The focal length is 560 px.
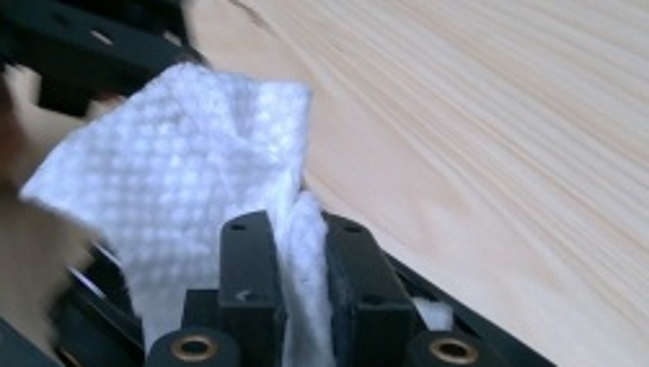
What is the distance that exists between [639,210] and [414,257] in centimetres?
7.3

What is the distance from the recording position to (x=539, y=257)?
0.595 feet

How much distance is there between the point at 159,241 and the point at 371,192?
12.0 centimetres

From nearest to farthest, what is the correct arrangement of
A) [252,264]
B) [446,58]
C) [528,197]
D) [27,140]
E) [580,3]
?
1. [252,264]
2. [528,197]
3. [27,140]
4. [446,58]
5. [580,3]

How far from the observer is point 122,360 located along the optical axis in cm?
10.8

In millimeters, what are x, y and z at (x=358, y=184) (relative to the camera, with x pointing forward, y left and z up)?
(202, -11, -1)

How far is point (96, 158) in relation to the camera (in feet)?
0.280

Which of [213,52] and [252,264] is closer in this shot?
[252,264]

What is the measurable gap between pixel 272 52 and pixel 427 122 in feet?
0.264

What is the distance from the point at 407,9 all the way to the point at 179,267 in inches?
8.81

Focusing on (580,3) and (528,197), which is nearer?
(528,197)

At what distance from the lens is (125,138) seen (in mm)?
87

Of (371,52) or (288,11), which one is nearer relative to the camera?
(371,52)

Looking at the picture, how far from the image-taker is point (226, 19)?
28.0cm

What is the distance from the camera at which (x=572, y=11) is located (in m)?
0.275

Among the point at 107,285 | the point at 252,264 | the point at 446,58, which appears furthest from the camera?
the point at 446,58

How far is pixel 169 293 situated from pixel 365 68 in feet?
0.587

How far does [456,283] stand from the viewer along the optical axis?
0.573 ft

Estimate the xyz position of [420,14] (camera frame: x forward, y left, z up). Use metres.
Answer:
(0.277, -0.043, 0.079)

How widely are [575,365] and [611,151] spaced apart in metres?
0.087

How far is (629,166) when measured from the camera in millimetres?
207

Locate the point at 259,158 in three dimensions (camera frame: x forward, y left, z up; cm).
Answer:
(9.0, 1.1, 0.4)

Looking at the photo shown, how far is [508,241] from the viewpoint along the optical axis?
18.5 cm
